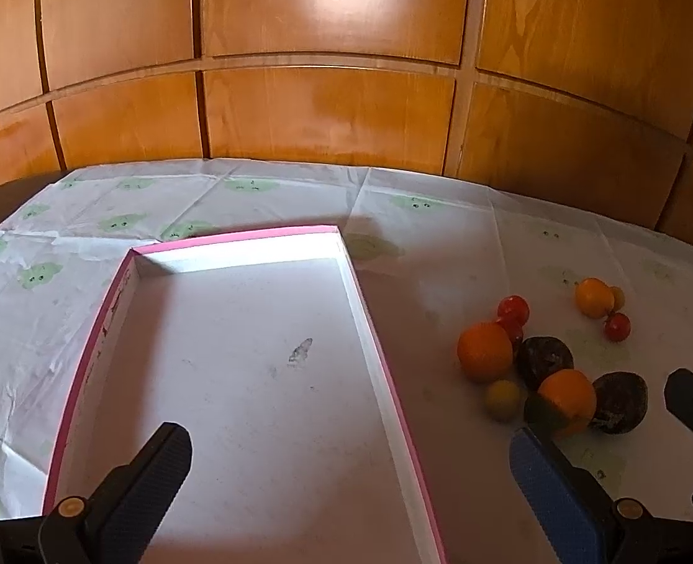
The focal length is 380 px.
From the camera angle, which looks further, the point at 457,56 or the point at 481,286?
the point at 457,56

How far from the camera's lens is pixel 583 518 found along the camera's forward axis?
0.058m

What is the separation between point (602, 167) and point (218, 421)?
0.575m

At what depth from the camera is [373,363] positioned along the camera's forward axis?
8.79 inches

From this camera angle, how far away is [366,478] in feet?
0.586

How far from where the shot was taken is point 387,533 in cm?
15.4

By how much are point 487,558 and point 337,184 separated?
16.35 inches

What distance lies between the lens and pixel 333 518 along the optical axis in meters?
0.160

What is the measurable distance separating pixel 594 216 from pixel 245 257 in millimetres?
480

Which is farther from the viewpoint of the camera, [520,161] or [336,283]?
[520,161]

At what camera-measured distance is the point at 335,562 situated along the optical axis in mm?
142

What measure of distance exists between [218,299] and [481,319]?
0.205 m

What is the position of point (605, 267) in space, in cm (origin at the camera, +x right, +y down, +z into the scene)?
(29.8, -2.3, 36.9)

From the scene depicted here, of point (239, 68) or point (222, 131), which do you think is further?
point (222, 131)

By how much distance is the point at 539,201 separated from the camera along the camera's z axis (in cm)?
48.2

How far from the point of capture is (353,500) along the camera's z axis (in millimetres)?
168

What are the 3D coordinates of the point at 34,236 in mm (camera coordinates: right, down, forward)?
(-413, -70, 379)

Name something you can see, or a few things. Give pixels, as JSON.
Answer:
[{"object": "empty pink box", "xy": [403, 414]}]
